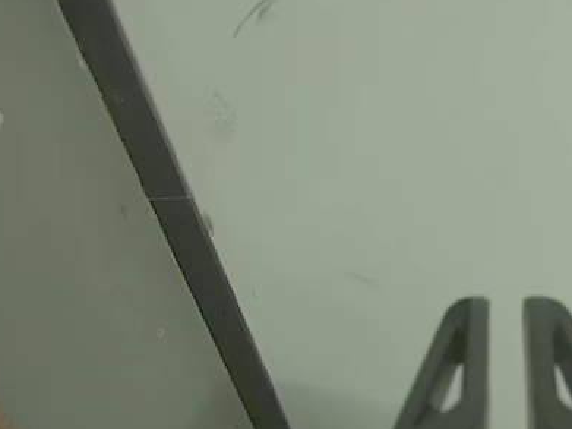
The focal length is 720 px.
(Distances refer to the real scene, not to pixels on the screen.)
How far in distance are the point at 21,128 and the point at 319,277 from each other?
274 millimetres

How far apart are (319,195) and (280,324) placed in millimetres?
178

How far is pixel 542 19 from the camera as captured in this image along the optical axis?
0.484 m

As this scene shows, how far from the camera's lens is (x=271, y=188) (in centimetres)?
67.6

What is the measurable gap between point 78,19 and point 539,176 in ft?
1.272

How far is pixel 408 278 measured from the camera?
2.181ft

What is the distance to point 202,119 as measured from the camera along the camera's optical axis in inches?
26.22

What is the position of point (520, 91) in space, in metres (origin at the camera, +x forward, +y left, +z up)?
(0.520, -0.172, 0.095)

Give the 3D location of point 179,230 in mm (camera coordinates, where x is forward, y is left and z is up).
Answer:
(741, 96, -15)

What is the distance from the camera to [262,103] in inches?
24.79

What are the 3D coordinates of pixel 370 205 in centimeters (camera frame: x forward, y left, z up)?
(63.8, -7.3, 0.8)

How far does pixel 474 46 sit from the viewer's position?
1.698 feet

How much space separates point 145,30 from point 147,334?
27.0 centimetres

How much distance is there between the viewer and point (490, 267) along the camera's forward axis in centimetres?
61.9

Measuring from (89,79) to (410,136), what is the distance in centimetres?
26.6

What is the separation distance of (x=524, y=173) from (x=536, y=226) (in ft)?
0.168

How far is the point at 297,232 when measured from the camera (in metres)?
0.691

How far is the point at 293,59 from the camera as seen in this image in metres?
0.593
